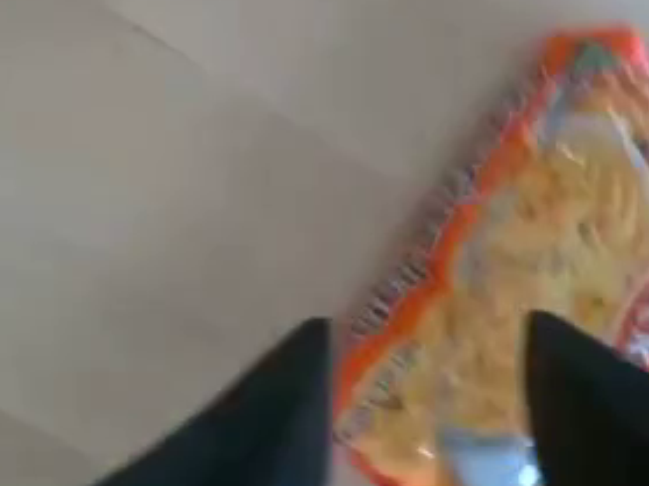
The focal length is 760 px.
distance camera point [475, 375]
15.9 centimetres
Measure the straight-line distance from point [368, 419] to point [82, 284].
7.1 centimetres
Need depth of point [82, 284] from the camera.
17.4 centimetres
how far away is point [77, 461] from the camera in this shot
17.0 centimetres
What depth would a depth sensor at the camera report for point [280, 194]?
18.5 centimetres
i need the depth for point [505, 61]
20.1 centimetres
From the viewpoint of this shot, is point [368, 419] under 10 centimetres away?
no
